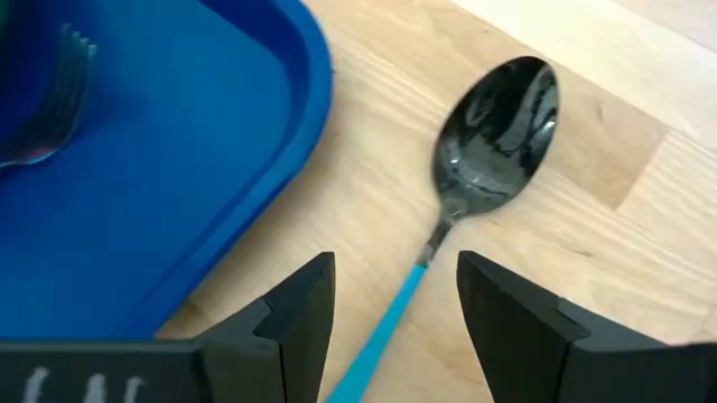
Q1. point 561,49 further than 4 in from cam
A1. yes

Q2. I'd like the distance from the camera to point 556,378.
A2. The camera is 2.4 in from point 556,378.

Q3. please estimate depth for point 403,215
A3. 6.0 in.

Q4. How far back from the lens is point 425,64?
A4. The depth is 6.8 in.

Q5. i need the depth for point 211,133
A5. Depth: 6.6 in.

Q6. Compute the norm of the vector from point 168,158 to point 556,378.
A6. About 6.6 in apart.

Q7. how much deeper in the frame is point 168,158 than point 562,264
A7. Something like 0.9 in.

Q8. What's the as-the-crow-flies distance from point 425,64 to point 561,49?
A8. Somewhere around 2.5 in.

